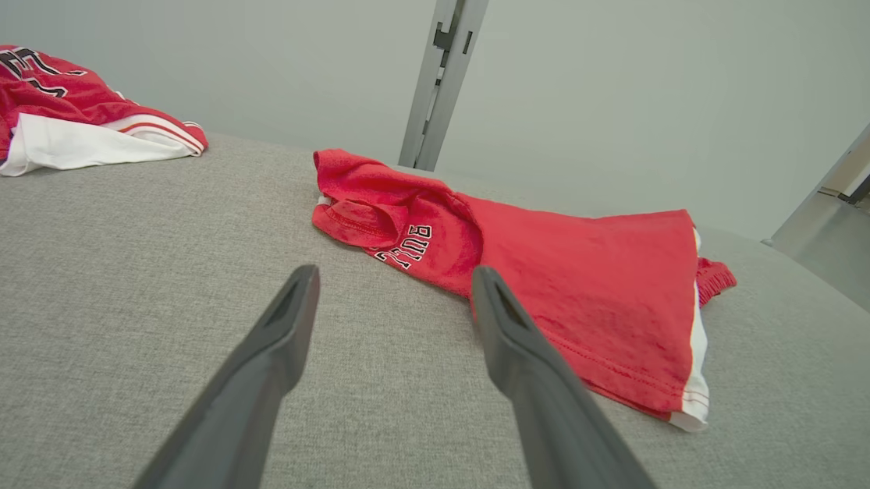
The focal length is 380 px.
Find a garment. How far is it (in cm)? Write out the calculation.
Location: (607, 276)
Edges: (315, 164), (702, 327)
Apparent size = sqrt((702 - 315)^2 + (327 - 164)^2) = 420 px
True size: about 28.7 cm
Distance from the camera = focal length * true size / apparent size = 380 * 28.7 / 420 = 26.0 cm
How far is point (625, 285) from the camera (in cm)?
23.6
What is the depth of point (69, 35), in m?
0.569
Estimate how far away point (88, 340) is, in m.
0.181
